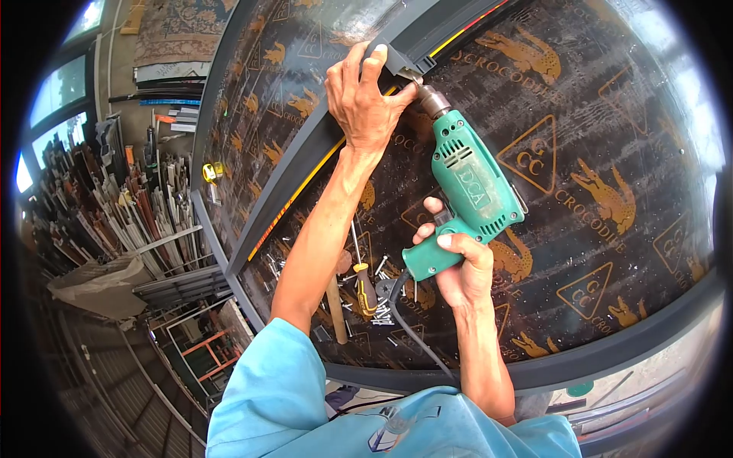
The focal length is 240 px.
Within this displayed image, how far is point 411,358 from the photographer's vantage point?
17.53 inches

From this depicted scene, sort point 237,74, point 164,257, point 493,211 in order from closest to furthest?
point 493,211 → point 237,74 → point 164,257

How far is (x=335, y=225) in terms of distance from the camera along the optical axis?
29.2 cm

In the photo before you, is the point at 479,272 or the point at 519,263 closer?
the point at 479,272

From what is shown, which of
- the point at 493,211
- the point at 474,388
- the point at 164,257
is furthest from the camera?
the point at 164,257

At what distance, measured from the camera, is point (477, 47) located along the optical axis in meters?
0.205

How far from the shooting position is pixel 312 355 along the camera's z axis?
0.238m

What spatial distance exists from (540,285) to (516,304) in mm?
47

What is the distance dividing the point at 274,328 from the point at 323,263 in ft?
0.345

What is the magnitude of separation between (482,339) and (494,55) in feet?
1.163

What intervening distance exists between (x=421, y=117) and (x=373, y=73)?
11.2 centimetres

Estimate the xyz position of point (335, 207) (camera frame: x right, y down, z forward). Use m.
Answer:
(-0.047, -0.022, 0.285)

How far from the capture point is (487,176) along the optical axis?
0.707 feet

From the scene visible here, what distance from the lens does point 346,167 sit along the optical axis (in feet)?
0.926

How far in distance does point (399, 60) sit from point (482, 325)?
32.4 centimetres

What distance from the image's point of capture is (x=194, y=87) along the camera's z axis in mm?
1191

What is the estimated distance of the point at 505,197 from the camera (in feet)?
0.712

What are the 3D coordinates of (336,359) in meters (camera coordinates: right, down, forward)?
(-0.124, 0.438, 0.667)

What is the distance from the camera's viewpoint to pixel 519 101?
0.205 meters

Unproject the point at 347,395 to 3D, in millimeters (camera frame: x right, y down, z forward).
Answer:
(-278, 1754, 1938)

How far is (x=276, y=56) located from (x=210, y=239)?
39.50 inches

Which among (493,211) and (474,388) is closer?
(493,211)

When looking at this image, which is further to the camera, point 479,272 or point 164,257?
point 164,257
